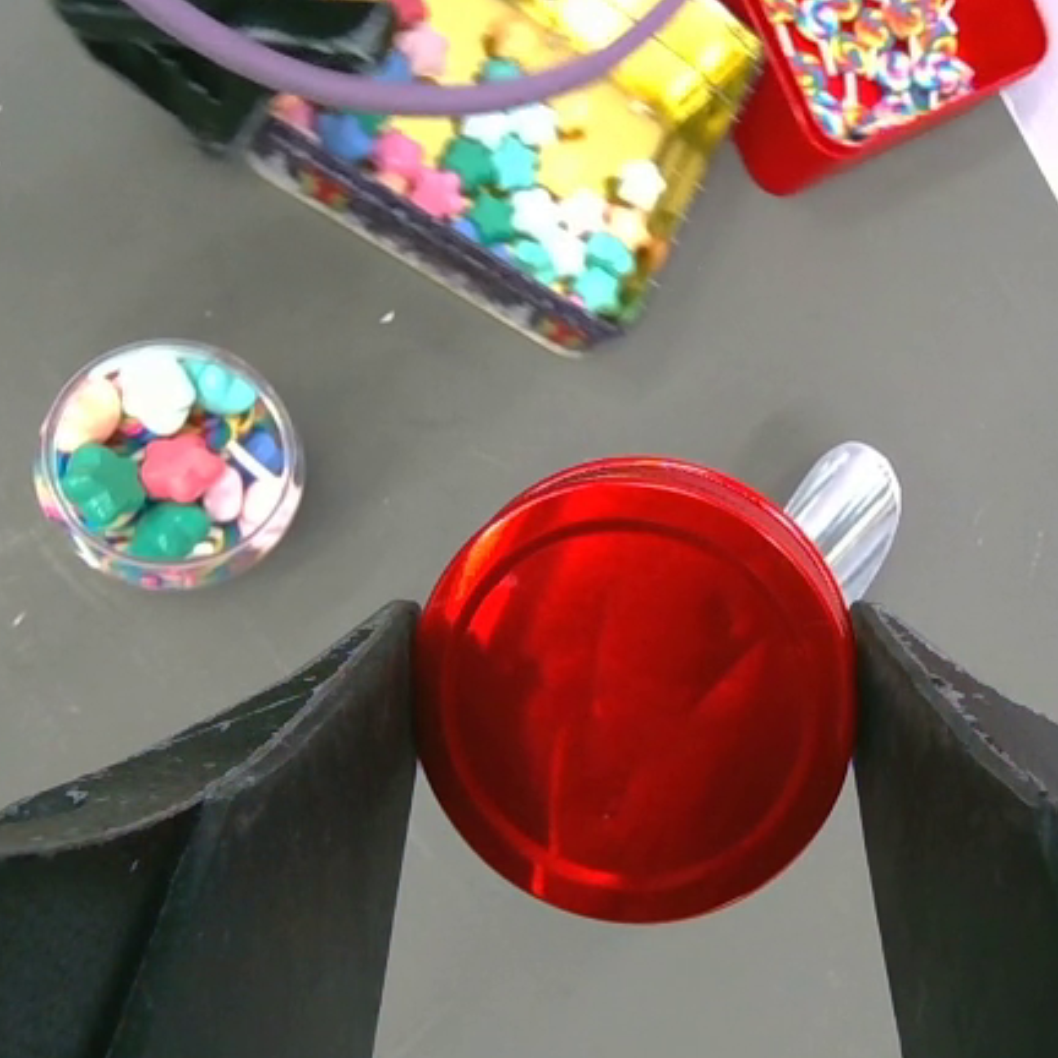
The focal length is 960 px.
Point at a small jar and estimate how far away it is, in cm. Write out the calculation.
Location: (167, 461)
Edge pixels: (168, 341), (168, 589)
Span in the image = 589 - 341 = 248 px
True span ≈ 7.7 cm
Distance from the camera = focal length * true span / span in the image = 960 * 7.7 / 248 = 29.8 cm
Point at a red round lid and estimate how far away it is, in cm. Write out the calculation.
Location: (635, 696)
Edge pixels: (415, 690), (853, 690)
Span in the image = 853 - 415 = 438 px
True span ≈ 6.0 cm
Distance from the camera = focal length * true span / span in the image = 960 * 6.0 / 438 = 13.2 cm
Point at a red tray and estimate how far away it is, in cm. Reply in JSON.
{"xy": [782, 167], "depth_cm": 48.2}
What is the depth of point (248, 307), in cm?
38.5
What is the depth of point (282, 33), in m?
0.282
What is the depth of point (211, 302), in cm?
37.9
